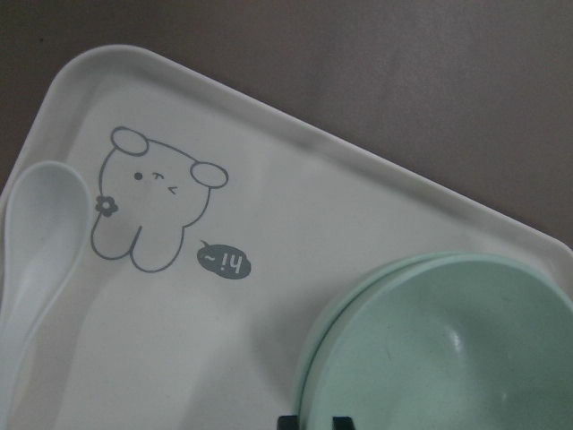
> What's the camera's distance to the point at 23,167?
0.185 metres
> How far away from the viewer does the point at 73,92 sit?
0.193 metres
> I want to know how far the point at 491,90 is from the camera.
0.241 metres
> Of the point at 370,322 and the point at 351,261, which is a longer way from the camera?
the point at 351,261
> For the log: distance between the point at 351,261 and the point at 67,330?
0.145 metres
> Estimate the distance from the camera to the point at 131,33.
0.204 metres
